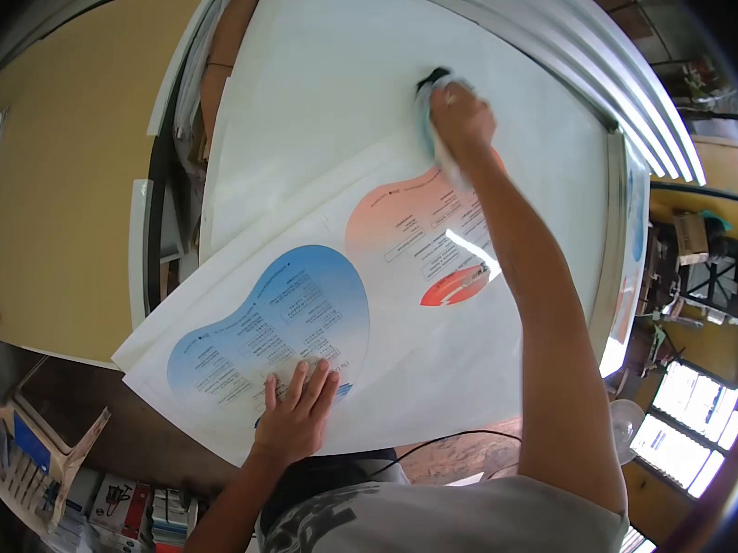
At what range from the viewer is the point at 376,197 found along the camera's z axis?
14.01 inches

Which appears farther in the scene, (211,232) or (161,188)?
(161,188)

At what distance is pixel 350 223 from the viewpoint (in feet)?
1.154

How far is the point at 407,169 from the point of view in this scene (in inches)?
14.23

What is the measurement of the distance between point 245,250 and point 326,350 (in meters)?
0.170

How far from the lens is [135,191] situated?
28.0 cm

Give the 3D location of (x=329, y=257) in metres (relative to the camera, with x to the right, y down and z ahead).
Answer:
(-0.049, -0.024, 0.352)

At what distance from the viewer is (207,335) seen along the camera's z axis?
0.309 meters

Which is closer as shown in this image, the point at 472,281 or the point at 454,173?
the point at 454,173

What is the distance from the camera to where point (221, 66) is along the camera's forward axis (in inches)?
12.13

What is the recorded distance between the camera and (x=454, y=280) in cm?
41.7

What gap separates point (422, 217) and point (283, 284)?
20.6 cm

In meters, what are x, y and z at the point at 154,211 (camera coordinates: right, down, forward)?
(-0.322, -0.104, 0.329)

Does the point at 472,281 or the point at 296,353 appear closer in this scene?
the point at 296,353

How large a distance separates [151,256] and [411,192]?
396 mm

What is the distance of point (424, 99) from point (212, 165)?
0.968 ft

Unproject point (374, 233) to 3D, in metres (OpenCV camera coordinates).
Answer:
(0.008, -0.056, 0.366)

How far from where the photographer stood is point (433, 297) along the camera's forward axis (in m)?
0.411

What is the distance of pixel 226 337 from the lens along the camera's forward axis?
319 mm

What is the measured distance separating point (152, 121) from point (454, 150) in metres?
0.427

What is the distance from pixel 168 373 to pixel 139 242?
18.6cm
